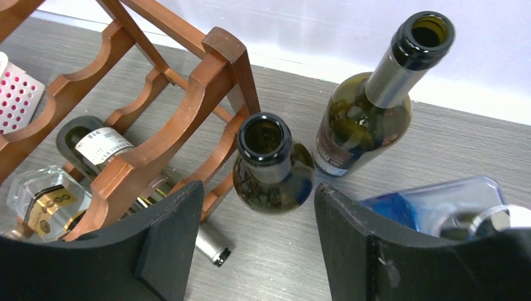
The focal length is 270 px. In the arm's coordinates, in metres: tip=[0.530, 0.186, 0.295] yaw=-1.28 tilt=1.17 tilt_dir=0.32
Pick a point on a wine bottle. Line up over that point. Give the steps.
Wine bottle: pixel (89, 142)
Spot straight below the gripper: (264, 203)
Offset right in the picture ≈ -0.244 m
Offset up in the picture ≈ 0.095 m
Picture right, in the arm's axes = (cos(yaw), sin(yaw)) = (cos(-1.28), sin(-1.28)) = (0.287, -0.958)
Picture up, in the arm's axes = (-sin(yaw), cos(yaw)) = (0.958, 0.287)
Move = offset right × picture right + offset up × picture up = -0.244 × (0.287, -0.958) + 0.095 × (0.958, 0.287) = (0.021, 0.261) m
Target = tip + move = (0.530, 0.186) + (0.021, 0.261) = (0.551, 0.447) m
Distance to move = √(0.021² + 0.261²) = 0.262 m
Already lined up (within 0.02 m)? 0.262 ≥ 0.02, so no
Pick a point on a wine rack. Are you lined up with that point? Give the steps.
Wine rack: pixel (220, 78)
Spot straight below the gripper: (264, 203)
Offset right in the picture ≈ -0.027 m
Offset up in the picture ≈ 0.078 m
Picture right, in the arm's axes = (cos(yaw), sin(yaw)) = (cos(-1.28), sin(-1.28)) = (0.287, -0.958)
Picture up, in the arm's axes = (-sin(yaw), cos(yaw)) = (0.958, 0.287)
Move = offset right × picture right + offset up × picture up = -0.027 × (0.287, -0.958) + 0.078 × (0.958, 0.287) = (0.067, 0.048) m
Target = tip + move = (0.530, 0.186) + (0.067, 0.048) = (0.597, 0.234) m
Distance to move = √(0.067² + 0.048²) = 0.082 m
Lined up (within 0.02 m)? 0.082 ≥ 0.02, so no
